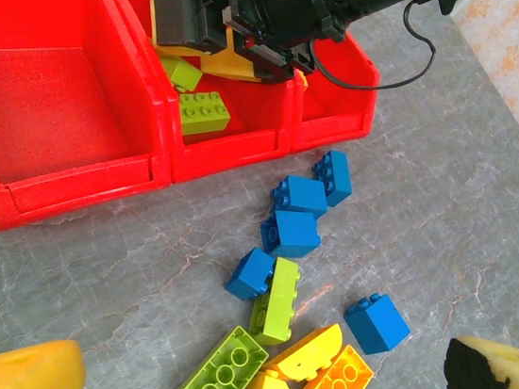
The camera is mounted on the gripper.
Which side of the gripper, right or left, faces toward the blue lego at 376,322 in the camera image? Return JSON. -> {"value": "right"}
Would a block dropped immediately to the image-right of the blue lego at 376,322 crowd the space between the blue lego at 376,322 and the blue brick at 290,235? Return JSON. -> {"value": "no"}
